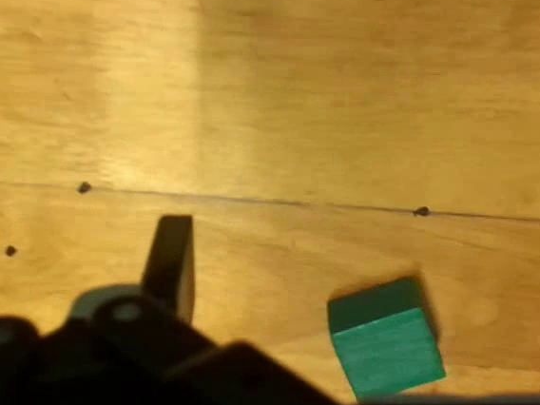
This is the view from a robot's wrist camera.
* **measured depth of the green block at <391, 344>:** 319 mm
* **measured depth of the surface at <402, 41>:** 301 mm
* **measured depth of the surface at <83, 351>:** 112 mm
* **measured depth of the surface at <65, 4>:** 300 mm
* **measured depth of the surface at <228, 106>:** 312 mm
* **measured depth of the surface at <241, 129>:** 315 mm
